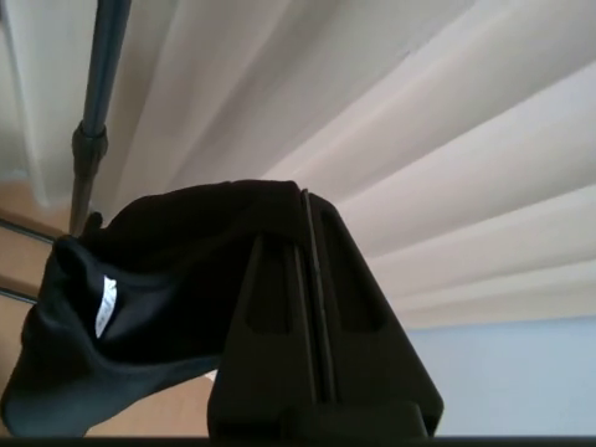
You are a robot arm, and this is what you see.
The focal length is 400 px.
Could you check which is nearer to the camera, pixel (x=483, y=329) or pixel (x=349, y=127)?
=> Pretty sure it's pixel (x=349, y=127).
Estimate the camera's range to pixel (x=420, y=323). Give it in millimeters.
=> The camera is 1268 millimeters from pixel (x=420, y=323).
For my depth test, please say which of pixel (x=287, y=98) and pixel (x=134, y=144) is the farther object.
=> That's pixel (x=134, y=144).
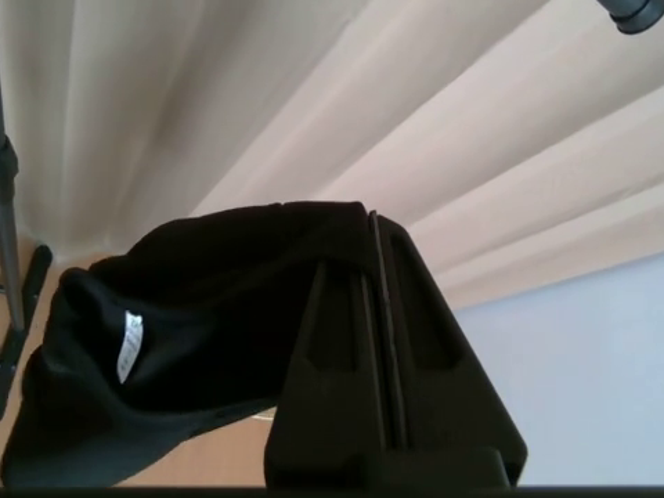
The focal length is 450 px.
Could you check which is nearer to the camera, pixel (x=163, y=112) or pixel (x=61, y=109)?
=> Pretty sure it's pixel (x=61, y=109).
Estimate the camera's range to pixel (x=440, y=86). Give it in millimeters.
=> The camera is 532 millimeters from pixel (x=440, y=86).
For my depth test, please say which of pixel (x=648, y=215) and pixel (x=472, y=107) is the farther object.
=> That's pixel (x=648, y=215).
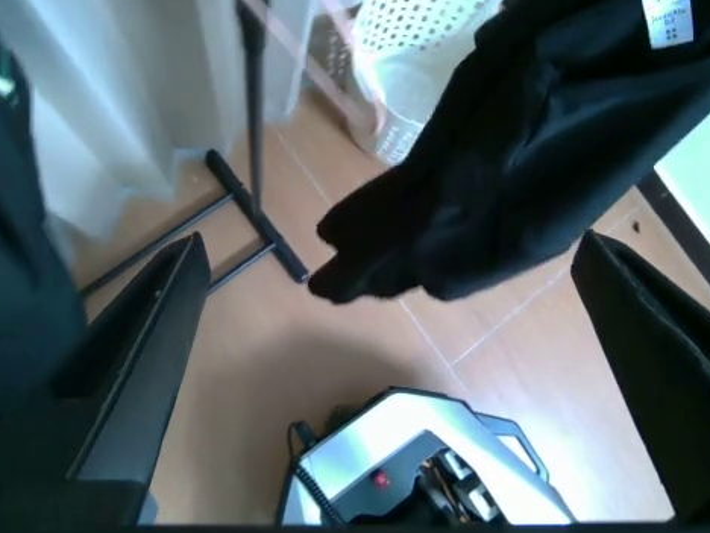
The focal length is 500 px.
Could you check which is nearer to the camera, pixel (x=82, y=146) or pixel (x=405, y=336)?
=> Pretty sure it's pixel (x=82, y=146).
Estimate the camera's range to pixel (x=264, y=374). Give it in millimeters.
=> The camera is 1208 millimeters from pixel (x=264, y=374).
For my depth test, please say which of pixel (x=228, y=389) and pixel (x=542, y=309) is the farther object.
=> That's pixel (x=542, y=309).
